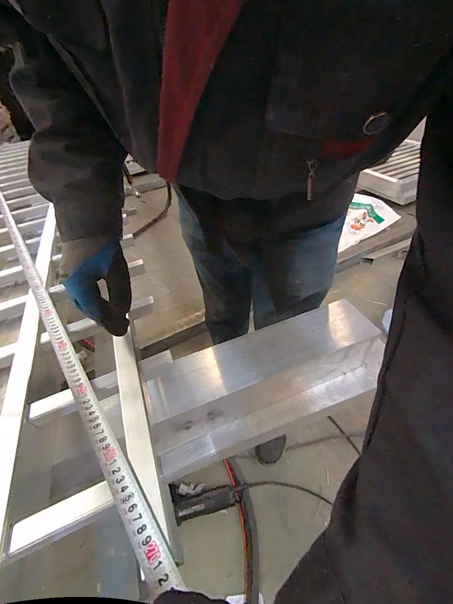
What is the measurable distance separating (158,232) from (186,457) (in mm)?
1684

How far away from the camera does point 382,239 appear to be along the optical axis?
1.630m

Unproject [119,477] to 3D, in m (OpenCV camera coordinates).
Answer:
(-0.110, 0.180, 0.272)

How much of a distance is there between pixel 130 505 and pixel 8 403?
23.4 cm

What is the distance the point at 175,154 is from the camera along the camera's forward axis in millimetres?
224

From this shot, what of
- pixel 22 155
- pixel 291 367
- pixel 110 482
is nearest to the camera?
pixel 110 482

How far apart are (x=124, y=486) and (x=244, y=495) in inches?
28.75

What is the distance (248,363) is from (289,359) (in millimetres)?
71

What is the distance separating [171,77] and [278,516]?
3.425 ft

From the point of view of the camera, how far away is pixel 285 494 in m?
0.845

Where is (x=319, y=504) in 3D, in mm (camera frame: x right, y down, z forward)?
(290, 632, 824)

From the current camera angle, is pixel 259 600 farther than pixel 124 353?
Yes

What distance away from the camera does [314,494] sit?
2.768ft

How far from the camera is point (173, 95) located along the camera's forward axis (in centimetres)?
18.2

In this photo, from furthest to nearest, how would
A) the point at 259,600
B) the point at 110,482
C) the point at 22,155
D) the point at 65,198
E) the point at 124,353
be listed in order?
the point at 22,155 → the point at 259,600 → the point at 124,353 → the point at 65,198 → the point at 110,482

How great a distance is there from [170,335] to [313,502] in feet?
2.812

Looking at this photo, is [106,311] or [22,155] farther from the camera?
[22,155]

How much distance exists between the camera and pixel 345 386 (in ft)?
1.707

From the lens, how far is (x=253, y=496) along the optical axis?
837 millimetres

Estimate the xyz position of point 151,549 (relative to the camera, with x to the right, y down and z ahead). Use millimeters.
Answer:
(-66, 216, 230)

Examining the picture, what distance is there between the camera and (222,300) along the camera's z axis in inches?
28.71

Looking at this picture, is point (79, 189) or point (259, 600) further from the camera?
point (259, 600)

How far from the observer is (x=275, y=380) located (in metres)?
0.452
